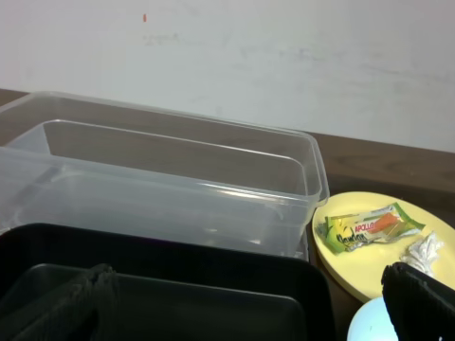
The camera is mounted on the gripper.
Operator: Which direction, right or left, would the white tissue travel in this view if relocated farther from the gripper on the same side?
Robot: Right
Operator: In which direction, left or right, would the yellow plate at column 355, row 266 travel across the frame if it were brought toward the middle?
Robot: Left
